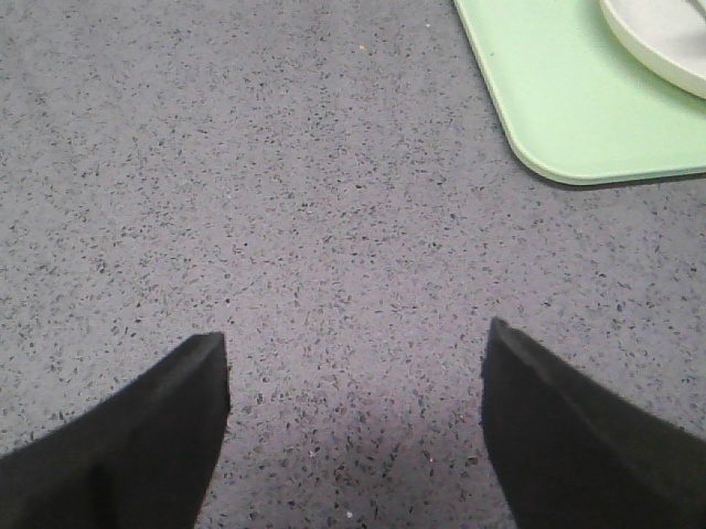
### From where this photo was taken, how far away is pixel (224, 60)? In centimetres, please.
35.4

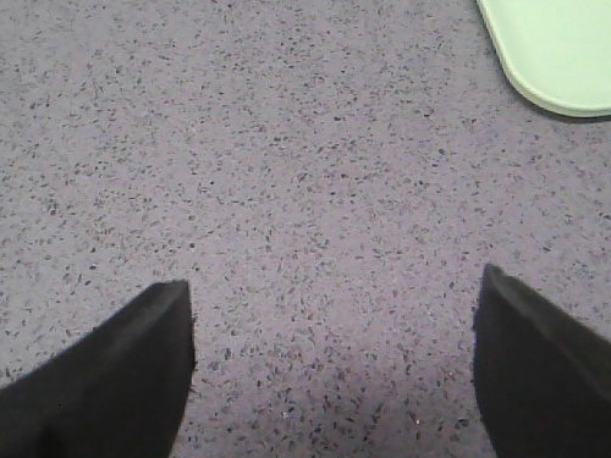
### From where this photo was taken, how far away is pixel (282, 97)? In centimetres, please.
30.0

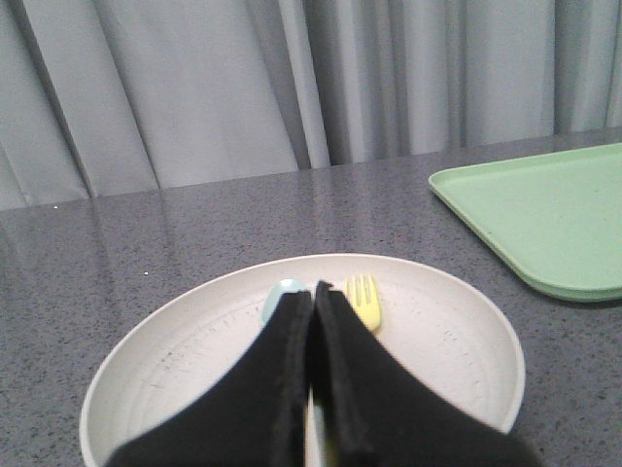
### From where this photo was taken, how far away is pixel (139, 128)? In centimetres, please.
63.6

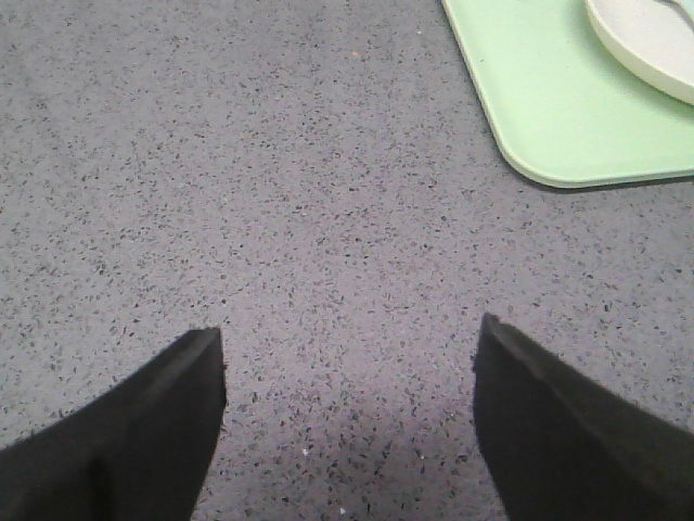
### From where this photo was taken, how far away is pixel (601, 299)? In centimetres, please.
26.1

